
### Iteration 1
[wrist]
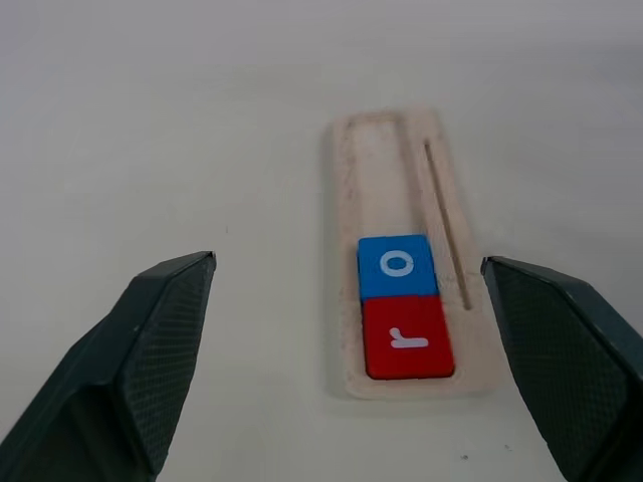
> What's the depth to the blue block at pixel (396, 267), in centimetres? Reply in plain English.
The blue block at pixel (396, 267) appears at a camera distance of 16.7cm.
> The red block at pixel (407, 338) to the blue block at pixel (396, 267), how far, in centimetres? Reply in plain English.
The blue block at pixel (396, 267) lies at a distance from the red block at pixel (407, 338) of about 3.2cm.
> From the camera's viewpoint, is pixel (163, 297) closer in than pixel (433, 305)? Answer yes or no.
Yes.

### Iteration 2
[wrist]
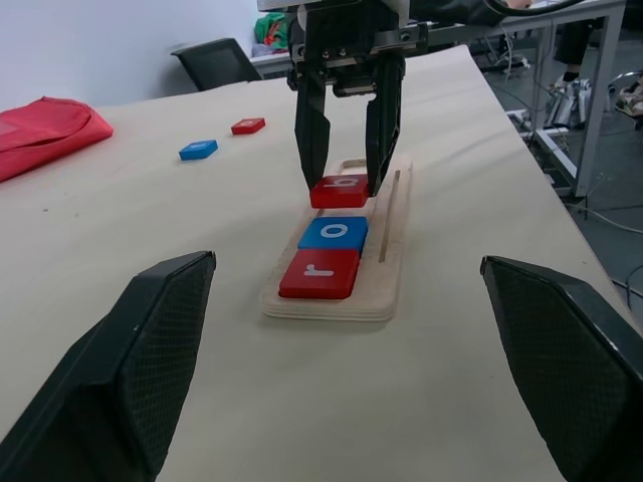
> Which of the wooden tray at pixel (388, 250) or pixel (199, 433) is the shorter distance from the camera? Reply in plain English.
Between the wooden tray at pixel (388, 250) and pixel (199, 433), the one more in the foreground is pixel (199, 433).
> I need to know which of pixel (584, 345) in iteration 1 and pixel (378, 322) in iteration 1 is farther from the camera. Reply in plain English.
Ranking pixel (584, 345) in iteration 1 and pixel (378, 322) in iteration 1 by depth, the farther comes out as pixel (378, 322) in iteration 1.
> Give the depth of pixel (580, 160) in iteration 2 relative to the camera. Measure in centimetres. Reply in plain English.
Pixel (580, 160) in iteration 2 appears at a camera distance of 144.5cm.

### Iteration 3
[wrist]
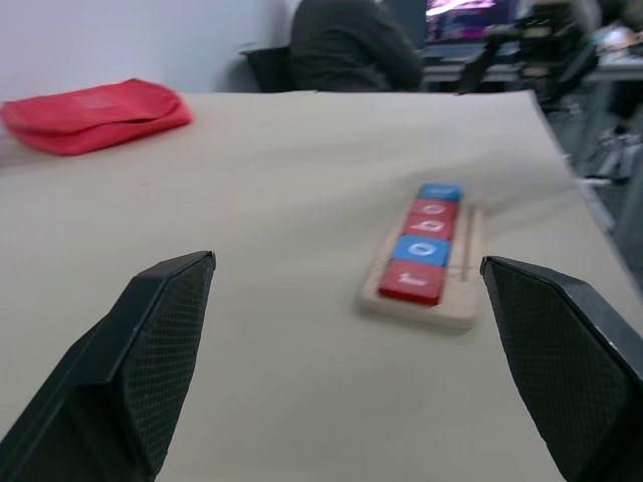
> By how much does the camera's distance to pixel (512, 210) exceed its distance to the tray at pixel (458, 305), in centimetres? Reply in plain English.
The extra depth of pixel (512, 210) over the tray at pixel (458, 305) is 9.5cm.
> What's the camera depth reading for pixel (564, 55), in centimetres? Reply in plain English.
Relative to the camera, pixel (564, 55) sits at a depth of 30.1cm.
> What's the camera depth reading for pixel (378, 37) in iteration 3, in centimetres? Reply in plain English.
From the lens, pixel (378, 37) in iteration 3 is about 106.8cm away.
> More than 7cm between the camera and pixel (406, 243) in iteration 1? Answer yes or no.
Yes.
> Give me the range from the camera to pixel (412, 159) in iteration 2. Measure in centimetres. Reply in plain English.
The distance between the lens and pixel (412, 159) in iteration 2 is 24.8cm.
